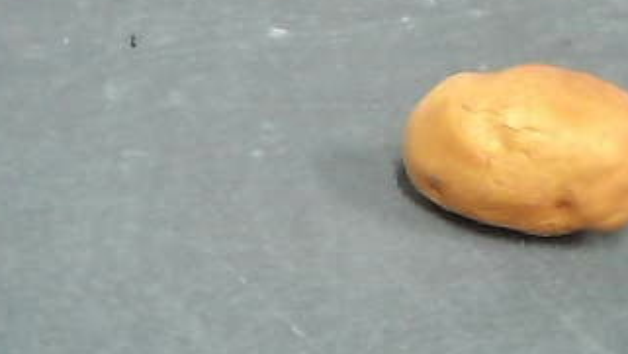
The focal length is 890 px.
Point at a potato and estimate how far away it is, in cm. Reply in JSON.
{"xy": [540, 149], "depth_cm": 30.7}
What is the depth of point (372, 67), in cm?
45.2
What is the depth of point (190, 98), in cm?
41.6
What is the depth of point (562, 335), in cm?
29.5
